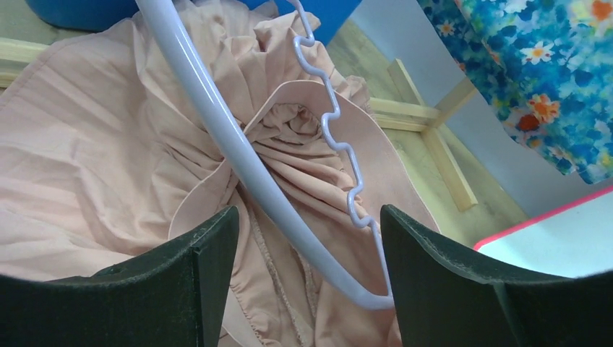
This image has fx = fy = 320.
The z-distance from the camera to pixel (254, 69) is 0.213 m.
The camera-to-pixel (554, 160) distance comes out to 0.300 m.
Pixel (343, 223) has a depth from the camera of 0.227 m.
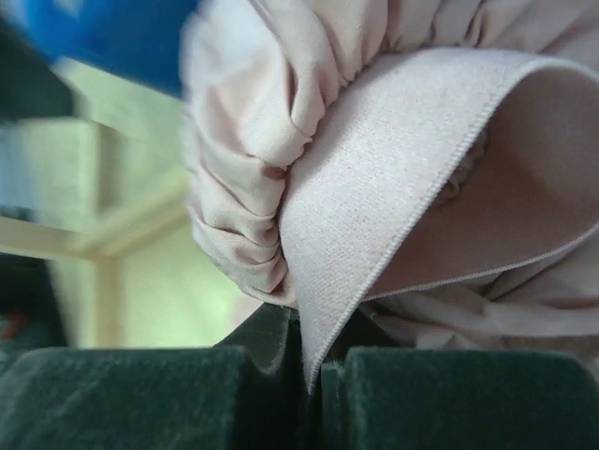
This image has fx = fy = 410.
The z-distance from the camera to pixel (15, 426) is 0.031 m.
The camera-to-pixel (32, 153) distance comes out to 0.542 m.
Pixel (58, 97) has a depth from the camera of 0.210 m.
